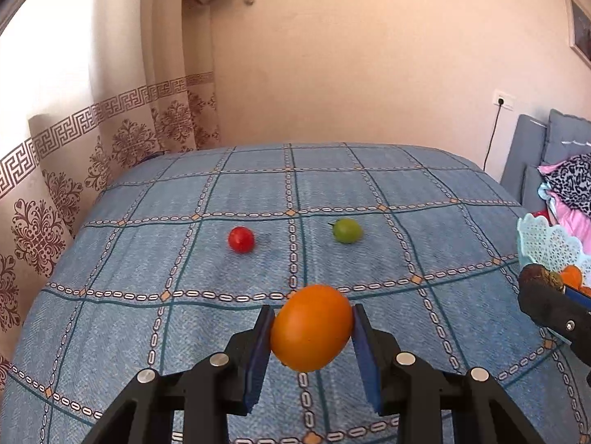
Compared with the green fruit at <347, 230>, does the orange at <311, 328> need the focus ring turned more toward minimum focus?

yes

Sorting by position in the frame with the highest in the image listed first, which of the orange at <311, 328> or the green fruit at <347, 230> comes first?

the green fruit

Under the convention that brightness falls off with distance from the lens in a depth image, which object shows up more brightly, the orange at <311, 328> or the green fruit at <347, 230>?

the orange

